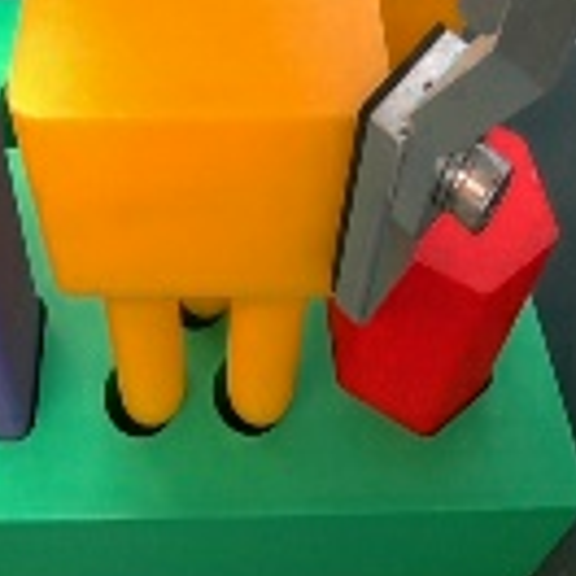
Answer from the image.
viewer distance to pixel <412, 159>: 11.2 cm
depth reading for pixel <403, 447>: 20.0 cm
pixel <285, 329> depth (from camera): 17.0 cm
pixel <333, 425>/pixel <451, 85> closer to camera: pixel <451, 85>
